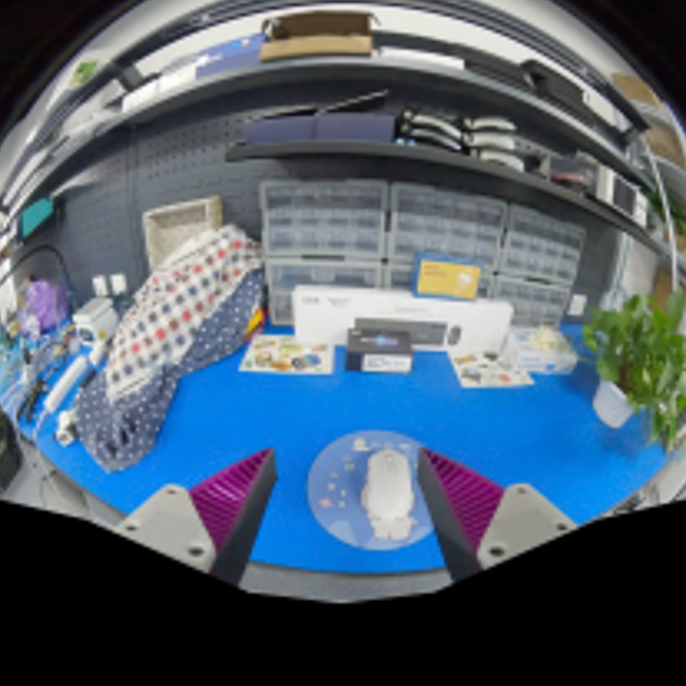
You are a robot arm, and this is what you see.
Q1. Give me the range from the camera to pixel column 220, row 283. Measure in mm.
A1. 658mm

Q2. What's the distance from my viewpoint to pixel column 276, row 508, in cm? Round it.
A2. 36cm

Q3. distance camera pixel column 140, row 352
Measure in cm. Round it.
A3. 50cm

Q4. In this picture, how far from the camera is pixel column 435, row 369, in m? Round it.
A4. 0.64m

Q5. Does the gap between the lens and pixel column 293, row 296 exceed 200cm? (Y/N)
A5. N

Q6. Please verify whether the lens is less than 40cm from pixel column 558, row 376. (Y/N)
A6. N

